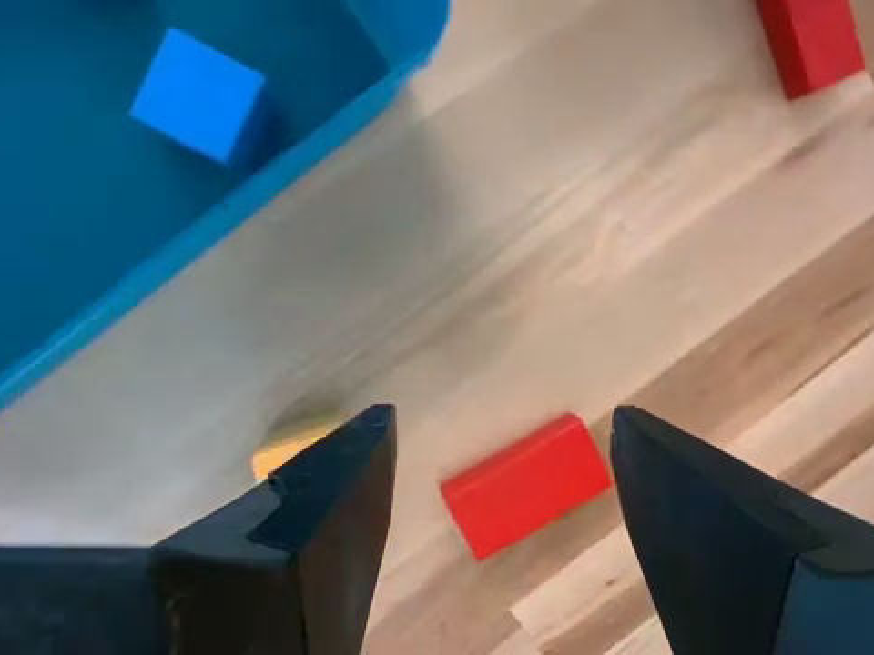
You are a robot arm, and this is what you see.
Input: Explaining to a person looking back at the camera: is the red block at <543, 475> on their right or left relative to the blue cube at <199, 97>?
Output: left
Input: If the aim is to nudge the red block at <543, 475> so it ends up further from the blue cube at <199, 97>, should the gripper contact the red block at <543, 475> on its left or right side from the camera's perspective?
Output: left
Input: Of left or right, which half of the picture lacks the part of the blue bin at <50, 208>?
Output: right
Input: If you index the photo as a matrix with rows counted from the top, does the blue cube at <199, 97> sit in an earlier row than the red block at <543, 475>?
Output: yes
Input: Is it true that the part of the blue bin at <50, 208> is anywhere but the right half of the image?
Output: yes
